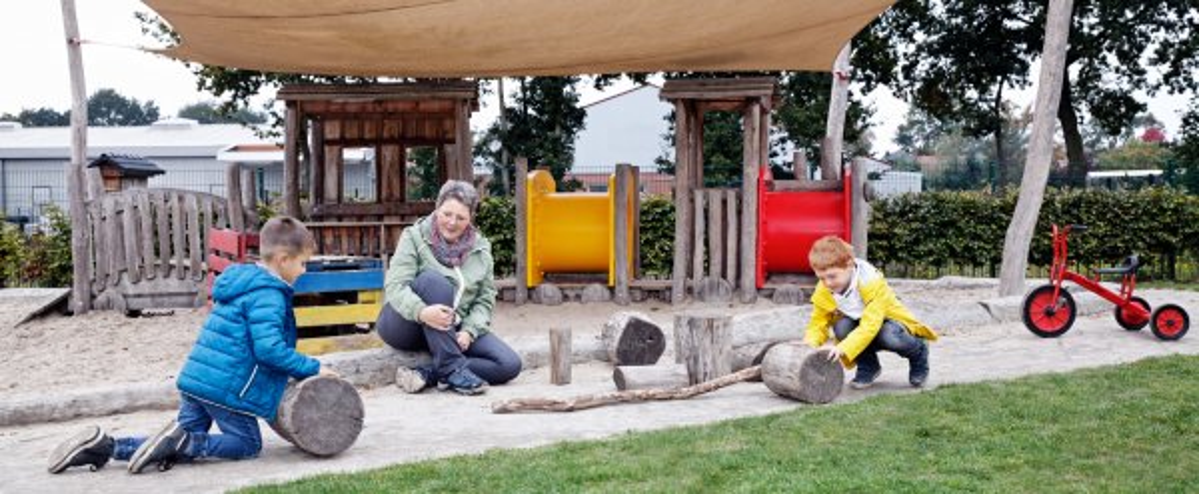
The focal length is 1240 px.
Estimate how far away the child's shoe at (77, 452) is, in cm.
457.8
